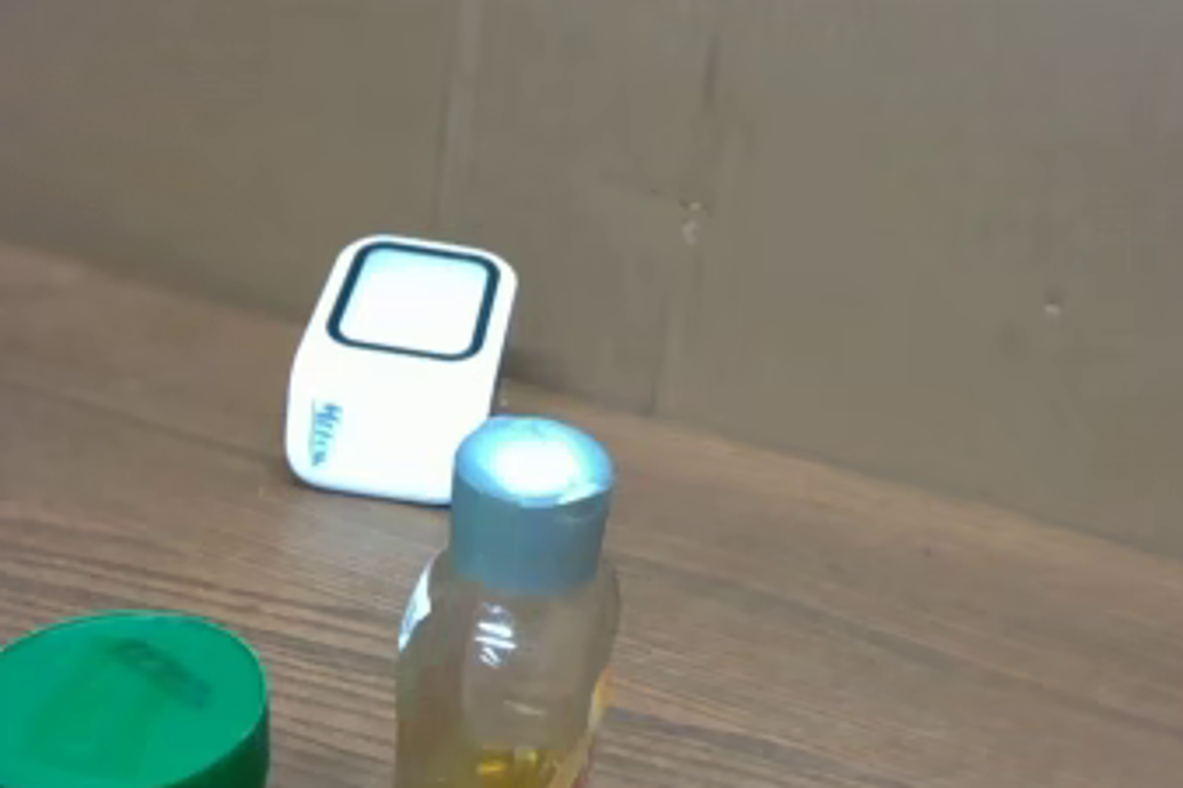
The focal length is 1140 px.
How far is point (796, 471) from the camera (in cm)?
62.1
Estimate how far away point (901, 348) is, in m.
0.607
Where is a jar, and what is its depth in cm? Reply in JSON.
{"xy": [110, 719], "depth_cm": 24.7}
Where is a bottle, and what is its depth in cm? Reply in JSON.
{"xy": [516, 607], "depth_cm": 21.7}
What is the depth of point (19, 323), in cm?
63.7
